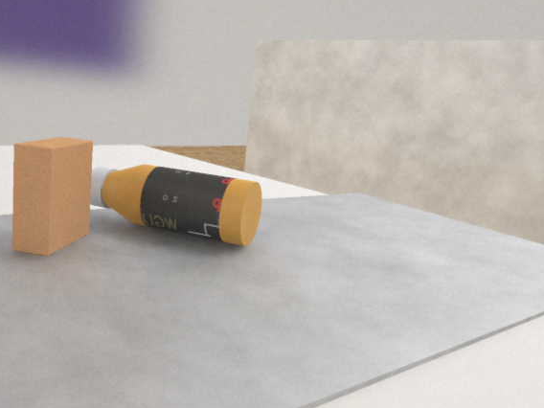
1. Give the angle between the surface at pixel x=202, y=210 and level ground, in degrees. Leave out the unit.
84
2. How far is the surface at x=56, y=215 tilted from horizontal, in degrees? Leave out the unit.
90
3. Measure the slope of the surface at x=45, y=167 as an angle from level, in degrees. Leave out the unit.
90
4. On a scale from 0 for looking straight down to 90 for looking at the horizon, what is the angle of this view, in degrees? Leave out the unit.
78
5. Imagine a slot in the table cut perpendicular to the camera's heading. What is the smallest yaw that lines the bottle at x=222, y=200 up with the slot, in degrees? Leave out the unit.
16
